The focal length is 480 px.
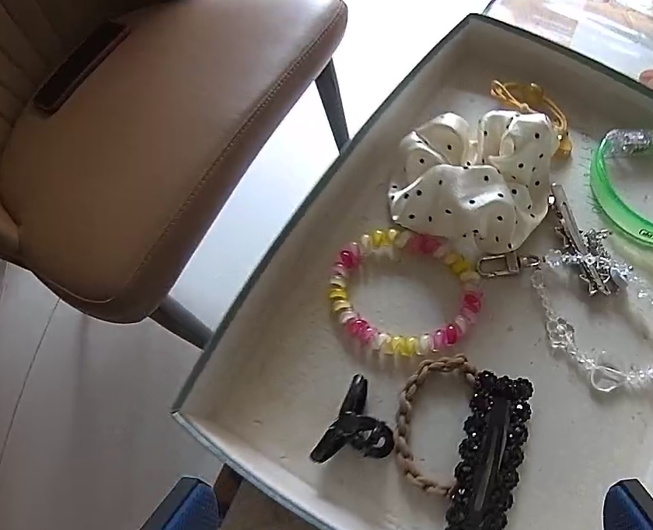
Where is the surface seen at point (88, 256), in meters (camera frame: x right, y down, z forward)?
(-0.243, -0.017, 0.447)

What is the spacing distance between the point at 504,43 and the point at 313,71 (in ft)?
1.036

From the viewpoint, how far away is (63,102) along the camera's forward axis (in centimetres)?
57.1

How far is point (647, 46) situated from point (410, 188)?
0.256m

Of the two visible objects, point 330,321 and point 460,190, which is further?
point 330,321

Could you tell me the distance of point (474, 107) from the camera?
0.904 ft

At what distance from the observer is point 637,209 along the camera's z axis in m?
0.231

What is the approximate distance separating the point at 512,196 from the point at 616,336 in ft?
0.287

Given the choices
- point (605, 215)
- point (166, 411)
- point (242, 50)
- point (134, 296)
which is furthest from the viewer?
point (166, 411)

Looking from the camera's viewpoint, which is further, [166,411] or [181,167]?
[166,411]

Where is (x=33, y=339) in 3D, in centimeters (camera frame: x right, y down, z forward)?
(-69.5, 14.0, 96.7)

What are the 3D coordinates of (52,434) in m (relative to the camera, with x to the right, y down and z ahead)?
(-0.605, 0.326, 0.863)

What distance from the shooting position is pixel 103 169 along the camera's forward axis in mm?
491

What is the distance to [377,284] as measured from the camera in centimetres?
23.8

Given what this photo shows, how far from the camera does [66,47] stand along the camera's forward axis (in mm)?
635

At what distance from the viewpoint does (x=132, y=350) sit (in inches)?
35.43

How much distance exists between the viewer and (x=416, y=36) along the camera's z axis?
1.136 m

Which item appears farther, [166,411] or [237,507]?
[166,411]

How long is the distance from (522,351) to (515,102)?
13.6 cm

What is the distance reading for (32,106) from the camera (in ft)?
1.957

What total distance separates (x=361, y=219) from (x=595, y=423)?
15.8 cm

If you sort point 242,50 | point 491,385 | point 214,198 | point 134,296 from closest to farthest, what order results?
point 491,385 → point 134,296 → point 214,198 → point 242,50

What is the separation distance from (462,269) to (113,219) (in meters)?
0.369
